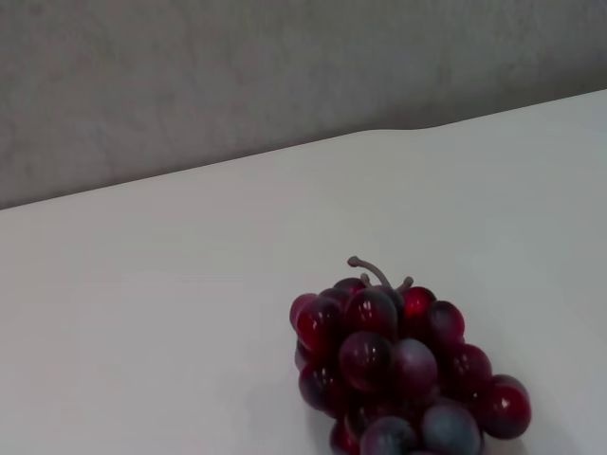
Are the camera and the spot at pixel <151, 28> separated by more than 60 cm? Reply YES or NO.
NO.

Which one's further back, the spot at pixel <137, 246> or the spot at pixel <559, 281>? Answer in a sentence.
That's the spot at pixel <137, 246>.

Work out how far the spot at pixel <469, 208> is from the camera's viewpoint. Answer in cm. Round it. Tell me briefly.
Close to 37 cm.

Along the viewing direction, how far away is the spot at pixel <519, 75>? Answer in cm. Round it. Tell me briefly.
51 cm.

